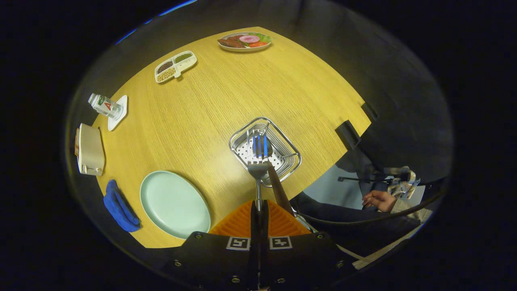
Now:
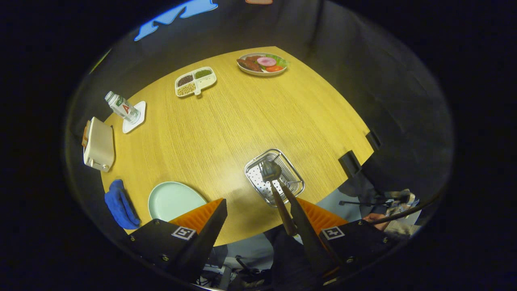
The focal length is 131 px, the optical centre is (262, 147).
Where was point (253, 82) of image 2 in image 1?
[236, 58]
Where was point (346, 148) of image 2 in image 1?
[342, 118]
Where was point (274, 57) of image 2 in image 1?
[258, 34]
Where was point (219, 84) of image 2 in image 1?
[200, 64]
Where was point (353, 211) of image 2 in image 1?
[352, 188]
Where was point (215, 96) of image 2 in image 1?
[196, 76]
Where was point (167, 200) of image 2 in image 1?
[157, 192]
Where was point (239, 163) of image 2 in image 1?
[226, 140]
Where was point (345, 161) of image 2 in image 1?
[343, 131]
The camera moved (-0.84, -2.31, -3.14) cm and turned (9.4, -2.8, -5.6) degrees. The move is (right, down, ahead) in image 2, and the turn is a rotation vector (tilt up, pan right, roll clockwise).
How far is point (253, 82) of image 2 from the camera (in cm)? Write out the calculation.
Match in image 1: (236, 58)
Lens distortion: too large to triangulate
Estimated depth ≈ 42.4 cm
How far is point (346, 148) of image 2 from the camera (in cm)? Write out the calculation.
Match in image 1: (342, 118)
Lens distortion: too large to triangulate
Estimated depth ≈ 35.8 cm
